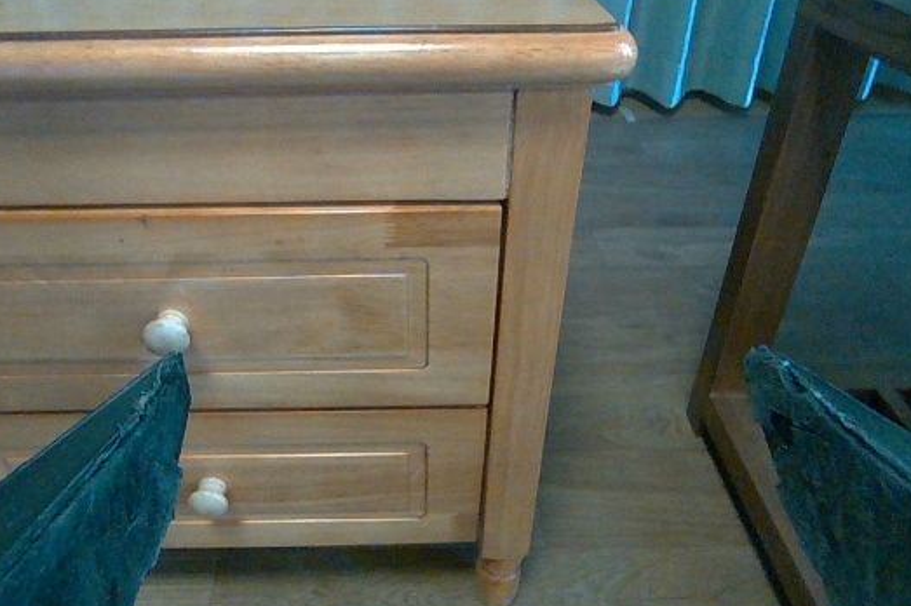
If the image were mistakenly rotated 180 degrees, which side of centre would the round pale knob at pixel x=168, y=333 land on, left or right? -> right
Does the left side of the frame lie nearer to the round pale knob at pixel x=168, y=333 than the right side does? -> yes
